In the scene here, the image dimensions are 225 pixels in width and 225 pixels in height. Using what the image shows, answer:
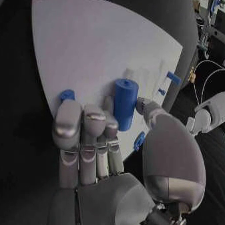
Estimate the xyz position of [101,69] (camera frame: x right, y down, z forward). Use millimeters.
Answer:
(-14, -41, 105)

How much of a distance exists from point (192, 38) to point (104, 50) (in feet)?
1.55

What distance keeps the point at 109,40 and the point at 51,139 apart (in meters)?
0.12

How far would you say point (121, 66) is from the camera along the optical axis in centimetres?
12.0

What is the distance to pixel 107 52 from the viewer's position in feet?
0.32

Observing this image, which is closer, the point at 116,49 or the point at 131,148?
the point at 116,49

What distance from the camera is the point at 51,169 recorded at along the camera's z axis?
11.8 cm

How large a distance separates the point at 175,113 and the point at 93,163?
5.809 ft

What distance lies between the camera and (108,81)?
0.12 m

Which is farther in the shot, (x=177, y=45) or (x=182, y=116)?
(x=182, y=116)

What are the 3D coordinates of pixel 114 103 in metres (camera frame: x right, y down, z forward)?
(0.003, -0.010, 0.134)

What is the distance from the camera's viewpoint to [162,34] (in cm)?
13.8

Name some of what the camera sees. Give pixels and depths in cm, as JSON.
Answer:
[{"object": "task board", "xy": [93, 37], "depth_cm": 8.0}, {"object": "blue cylinder", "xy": [125, 103], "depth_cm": 12.3}]

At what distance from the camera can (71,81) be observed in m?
0.09

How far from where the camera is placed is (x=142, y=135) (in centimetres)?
33.3

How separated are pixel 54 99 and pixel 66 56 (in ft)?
0.12

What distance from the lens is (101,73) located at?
0.11 m

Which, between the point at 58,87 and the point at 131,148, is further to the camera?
the point at 131,148
